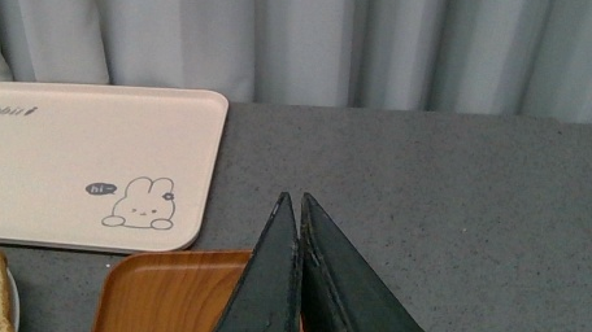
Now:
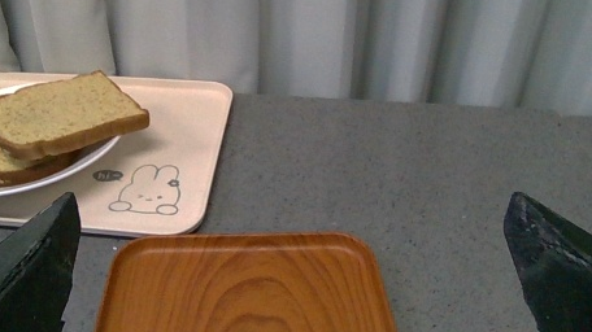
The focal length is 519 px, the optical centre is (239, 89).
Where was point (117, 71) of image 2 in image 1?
[111, 80]
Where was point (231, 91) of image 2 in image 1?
[227, 100]
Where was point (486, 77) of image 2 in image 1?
[485, 84]
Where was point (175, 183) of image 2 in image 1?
[170, 196]
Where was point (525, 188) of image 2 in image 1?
[525, 200]
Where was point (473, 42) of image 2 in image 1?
[471, 49]
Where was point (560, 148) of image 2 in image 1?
[560, 157]
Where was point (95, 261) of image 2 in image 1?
[88, 279]
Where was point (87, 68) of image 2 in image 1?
[80, 76]
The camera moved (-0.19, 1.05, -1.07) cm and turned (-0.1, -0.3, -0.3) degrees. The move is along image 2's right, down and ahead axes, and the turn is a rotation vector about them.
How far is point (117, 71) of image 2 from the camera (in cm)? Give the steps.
Same point in image 1: (111, 80)
Lens distortion: small
Without the rotation = (111, 80) rotated by (0.1, 0.3, 0.3) degrees = (114, 78)
Parallax in y = 78 − 71 = 7 px, too small to triangulate
Depth by eye ≈ 72.5 cm
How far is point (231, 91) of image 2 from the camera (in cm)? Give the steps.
Same point in image 1: (227, 100)
Lens distortion: small
Without the rotation = (227, 100) rotated by (0.1, 0.3, 0.3) degrees = (230, 99)
Parallax in y = 99 − 91 = 8 px, too small to triangulate
Depth by eye ≈ 68.4 cm
